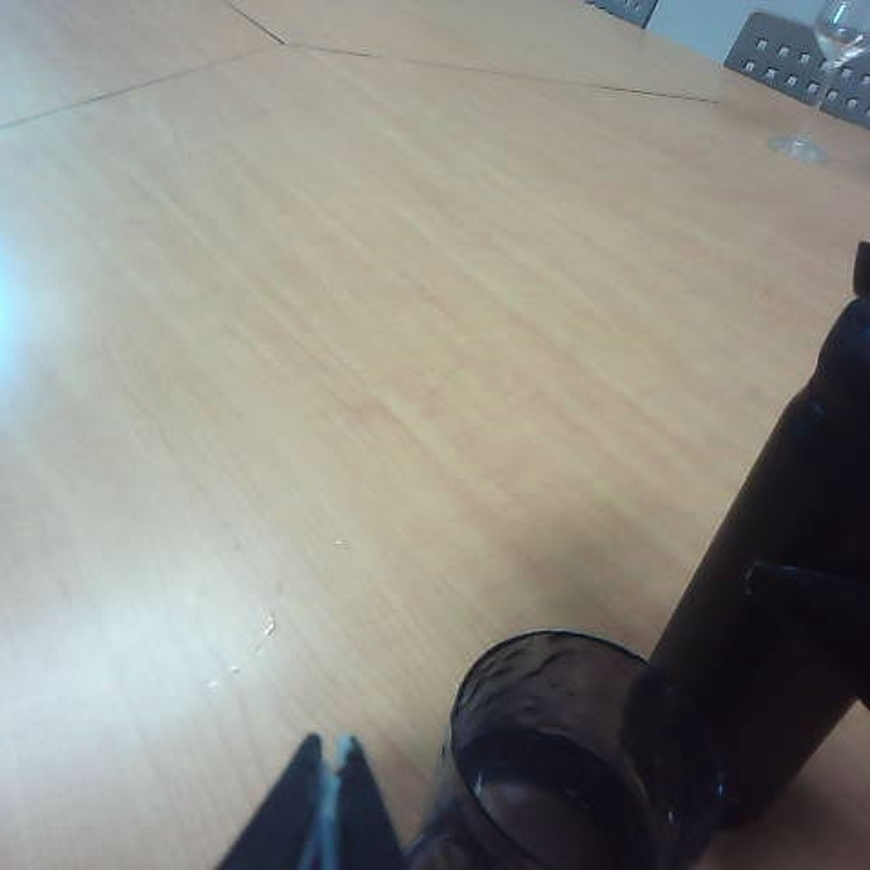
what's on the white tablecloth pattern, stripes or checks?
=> No tablecloth, it's a bare wood-grain tabletop.
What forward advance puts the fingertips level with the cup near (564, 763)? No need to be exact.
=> 13 cm.
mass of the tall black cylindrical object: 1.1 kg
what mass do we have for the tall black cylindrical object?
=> The tall black cylindrical object is listed at 1.1 kg.
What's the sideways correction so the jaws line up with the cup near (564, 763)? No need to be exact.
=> 6 cm right.
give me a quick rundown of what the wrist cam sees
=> A light wood-grain tabletop fills most of the view, with dark seams near the top and glare on the left. A dark tinted glass and a tall black cylindrical object are at the lower right, with black gripper tips at the bottom edge. A clear stemmed glass stands near the top right, with grey perforated chair backs behind the table.
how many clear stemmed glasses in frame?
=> Just one.
